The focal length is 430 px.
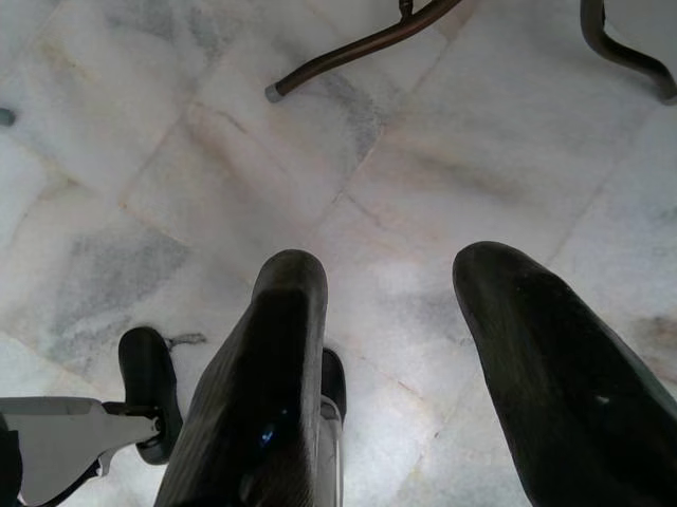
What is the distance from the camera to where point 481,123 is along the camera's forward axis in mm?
681

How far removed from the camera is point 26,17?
2.322ft

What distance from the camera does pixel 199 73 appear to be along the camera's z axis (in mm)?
694

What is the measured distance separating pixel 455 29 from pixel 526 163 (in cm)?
25.0

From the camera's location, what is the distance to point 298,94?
68.8 centimetres

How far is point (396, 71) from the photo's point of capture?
0.690m

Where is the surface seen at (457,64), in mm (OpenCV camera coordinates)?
(192, -296, 691)

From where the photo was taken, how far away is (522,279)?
7.7cm

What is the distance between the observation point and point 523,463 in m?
0.072

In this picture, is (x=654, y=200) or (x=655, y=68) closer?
(x=655, y=68)

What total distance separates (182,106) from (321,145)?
23.5 centimetres

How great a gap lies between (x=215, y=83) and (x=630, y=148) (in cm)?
67.8

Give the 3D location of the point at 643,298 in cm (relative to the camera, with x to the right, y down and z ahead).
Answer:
(47.0, 8.0, 65.5)

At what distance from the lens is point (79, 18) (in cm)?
70.7

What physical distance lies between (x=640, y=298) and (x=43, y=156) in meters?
0.966

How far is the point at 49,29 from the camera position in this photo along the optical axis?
70.5cm

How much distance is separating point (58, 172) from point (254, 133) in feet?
1.044

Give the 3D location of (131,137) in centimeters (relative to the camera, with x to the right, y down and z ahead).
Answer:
(-33.4, -17.5, 68.2)

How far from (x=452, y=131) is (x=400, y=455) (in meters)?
0.503

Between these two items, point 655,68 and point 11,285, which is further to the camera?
point 11,285
